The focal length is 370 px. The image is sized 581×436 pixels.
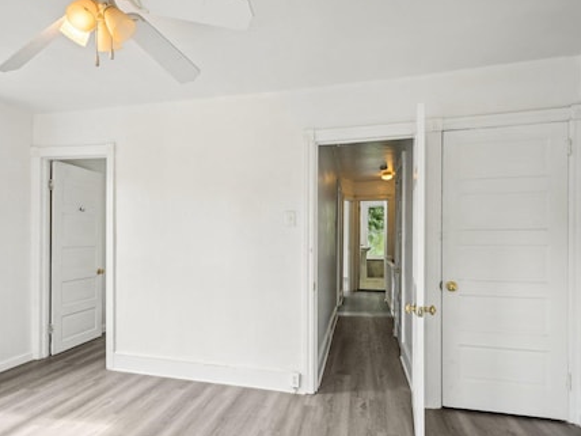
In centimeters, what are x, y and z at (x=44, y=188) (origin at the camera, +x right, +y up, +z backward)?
(-248, 30, -355)

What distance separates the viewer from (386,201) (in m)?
9.19

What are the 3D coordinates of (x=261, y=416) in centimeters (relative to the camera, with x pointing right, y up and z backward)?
(-22, -141, -259)

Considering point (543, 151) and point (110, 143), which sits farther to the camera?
point (110, 143)

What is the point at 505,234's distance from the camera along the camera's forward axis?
2.78 meters

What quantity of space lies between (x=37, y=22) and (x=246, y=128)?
160 centimetres

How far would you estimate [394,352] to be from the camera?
13.6ft

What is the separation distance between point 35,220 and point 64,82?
150 cm

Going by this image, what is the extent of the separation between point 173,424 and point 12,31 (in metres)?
2.63

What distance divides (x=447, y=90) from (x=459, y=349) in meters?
1.90

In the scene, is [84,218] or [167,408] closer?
[167,408]

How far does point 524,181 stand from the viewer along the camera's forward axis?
2772mm

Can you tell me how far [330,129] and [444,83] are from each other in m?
0.87

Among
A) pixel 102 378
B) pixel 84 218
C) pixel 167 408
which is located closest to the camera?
pixel 167 408

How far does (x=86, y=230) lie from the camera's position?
4.15 metres

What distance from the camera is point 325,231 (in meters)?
4.09

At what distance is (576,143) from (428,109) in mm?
963

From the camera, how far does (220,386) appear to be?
10.0 feet

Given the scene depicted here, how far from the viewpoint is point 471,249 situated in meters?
2.83

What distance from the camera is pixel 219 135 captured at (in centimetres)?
321

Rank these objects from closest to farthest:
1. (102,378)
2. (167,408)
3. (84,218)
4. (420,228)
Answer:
(420,228) < (167,408) < (102,378) < (84,218)

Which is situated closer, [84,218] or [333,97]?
[333,97]

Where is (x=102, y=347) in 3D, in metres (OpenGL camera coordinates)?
(-2.12, -1.45, -3.98)
